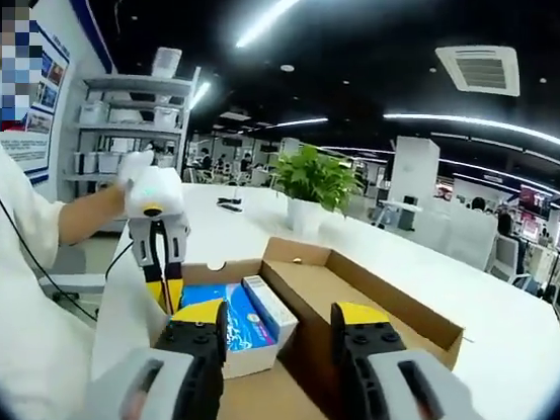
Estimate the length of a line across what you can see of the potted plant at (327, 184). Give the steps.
True size ≈ 25.5 cm
Edges: (286, 194), (353, 178)
Apparent size = √((353 - 286)² + (194 - 178)²) = 69 px
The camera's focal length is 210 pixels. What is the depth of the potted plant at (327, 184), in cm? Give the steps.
Distance from the camera = focal length · true size / apparent size = 210 · 25.5 / 69 = 77.6 cm
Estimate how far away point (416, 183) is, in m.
4.217
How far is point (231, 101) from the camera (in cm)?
449.5
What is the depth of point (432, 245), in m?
2.786
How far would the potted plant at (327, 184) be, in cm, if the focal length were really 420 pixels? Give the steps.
Distance from the camera = focal length · true size / apparent size = 420 · 25.5 / 69 = 155.2 cm
